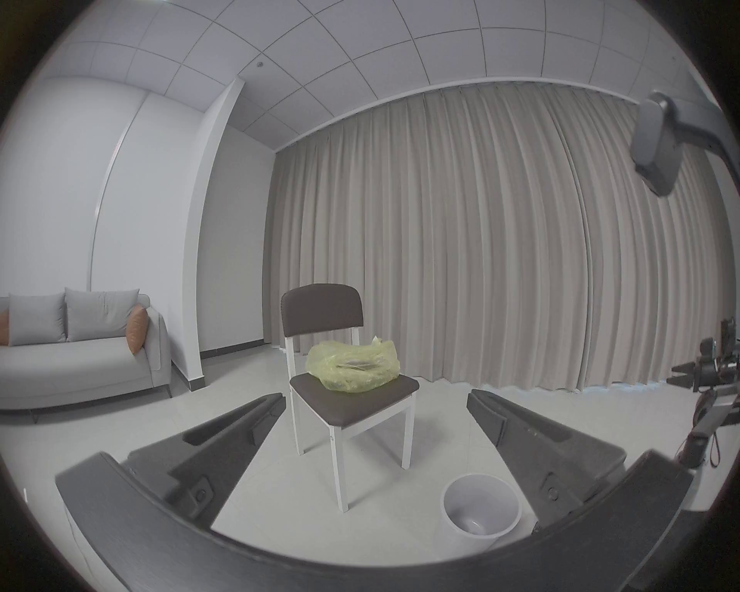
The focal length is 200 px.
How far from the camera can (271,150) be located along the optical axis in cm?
248.1

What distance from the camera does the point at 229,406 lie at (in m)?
1.09

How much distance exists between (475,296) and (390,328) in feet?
2.47

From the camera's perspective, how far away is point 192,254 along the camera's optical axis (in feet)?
3.99

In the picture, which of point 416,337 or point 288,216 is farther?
point 288,216

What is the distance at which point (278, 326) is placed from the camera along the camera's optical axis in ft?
8.03

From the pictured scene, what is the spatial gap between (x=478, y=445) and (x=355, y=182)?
2351 millimetres

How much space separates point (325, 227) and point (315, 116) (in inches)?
59.29

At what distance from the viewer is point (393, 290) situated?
5.733ft

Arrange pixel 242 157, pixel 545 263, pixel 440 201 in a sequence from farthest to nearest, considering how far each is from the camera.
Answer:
pixel 242 157, pixel 440 201, pixel 545 263

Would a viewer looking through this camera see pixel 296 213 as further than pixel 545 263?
Yes

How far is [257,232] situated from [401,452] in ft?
9.37

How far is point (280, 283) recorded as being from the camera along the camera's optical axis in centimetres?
241.1

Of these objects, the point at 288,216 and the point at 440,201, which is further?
the point at 288,216

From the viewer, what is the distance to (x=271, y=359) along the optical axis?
2.08 metres

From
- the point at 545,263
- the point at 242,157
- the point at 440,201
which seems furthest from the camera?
the point at 242,157

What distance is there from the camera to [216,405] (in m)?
1.07

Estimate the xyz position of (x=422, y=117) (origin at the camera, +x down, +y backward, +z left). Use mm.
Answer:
(-1797, -1569, -533)

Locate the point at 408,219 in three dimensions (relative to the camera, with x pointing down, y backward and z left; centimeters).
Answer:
(-66.3, -167.0, -33.6)

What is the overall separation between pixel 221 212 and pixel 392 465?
285.8 cm

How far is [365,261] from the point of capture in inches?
75.61

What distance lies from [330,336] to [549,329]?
6.422ft

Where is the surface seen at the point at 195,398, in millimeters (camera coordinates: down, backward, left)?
(754, -1089, 1277)
